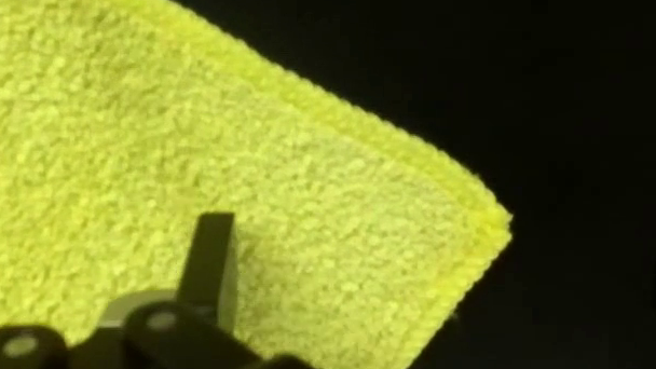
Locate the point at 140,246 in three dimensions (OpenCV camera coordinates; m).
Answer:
(-0.038, 0.012, 0.160)

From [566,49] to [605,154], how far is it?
0.085 ft

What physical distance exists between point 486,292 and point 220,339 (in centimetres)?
8.7

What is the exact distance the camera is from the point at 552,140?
0.174 meters

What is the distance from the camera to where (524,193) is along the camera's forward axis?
0.177m

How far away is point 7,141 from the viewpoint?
153 millimetres

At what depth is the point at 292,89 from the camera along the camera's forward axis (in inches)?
6.39

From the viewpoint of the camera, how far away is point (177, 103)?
15.8 cm

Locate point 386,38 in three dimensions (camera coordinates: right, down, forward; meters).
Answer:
(0.012, -0.030, 0.163)

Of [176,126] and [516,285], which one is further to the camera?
[516,285]

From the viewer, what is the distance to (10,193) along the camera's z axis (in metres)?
0.154

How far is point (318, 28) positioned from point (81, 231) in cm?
6.3

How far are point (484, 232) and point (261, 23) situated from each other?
0.066 m

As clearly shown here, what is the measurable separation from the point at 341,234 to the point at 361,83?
0.032 meters

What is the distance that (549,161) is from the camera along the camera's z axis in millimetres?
176

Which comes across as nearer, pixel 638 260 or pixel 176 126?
pixel 176 126

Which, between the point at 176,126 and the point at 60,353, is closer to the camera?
the point at 60,353

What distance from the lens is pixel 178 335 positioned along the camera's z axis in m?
0.113

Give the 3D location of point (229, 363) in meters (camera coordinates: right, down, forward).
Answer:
(-0.013, 0.023, 0.105)

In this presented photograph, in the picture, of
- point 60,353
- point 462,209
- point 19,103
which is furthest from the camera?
point 462,209

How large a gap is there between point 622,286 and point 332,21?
9.1cm

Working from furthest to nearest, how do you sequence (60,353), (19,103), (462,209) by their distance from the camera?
(462,209) > (19,103) > (60,353)

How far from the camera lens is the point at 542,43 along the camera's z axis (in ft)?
0.551
